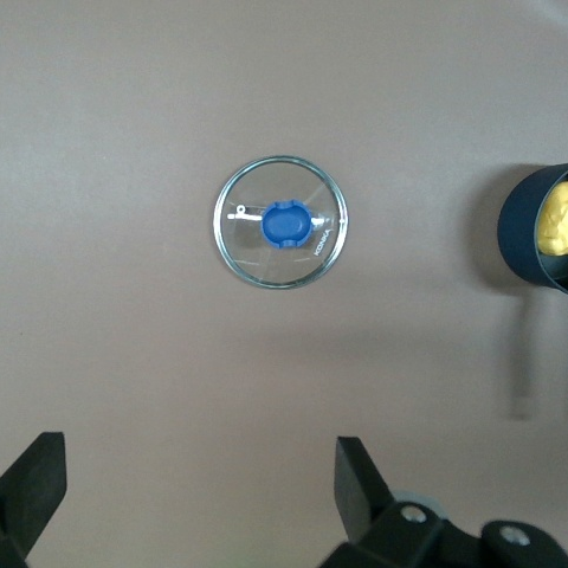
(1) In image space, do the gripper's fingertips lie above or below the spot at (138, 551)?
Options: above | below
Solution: above
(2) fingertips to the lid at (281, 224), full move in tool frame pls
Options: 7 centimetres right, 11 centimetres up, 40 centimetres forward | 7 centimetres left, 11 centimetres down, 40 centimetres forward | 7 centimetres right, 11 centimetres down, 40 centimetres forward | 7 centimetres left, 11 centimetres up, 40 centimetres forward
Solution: 7 centimetres right, 11 centimetres up, 40 centimetres forward
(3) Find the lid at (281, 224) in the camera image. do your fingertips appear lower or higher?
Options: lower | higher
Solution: lower
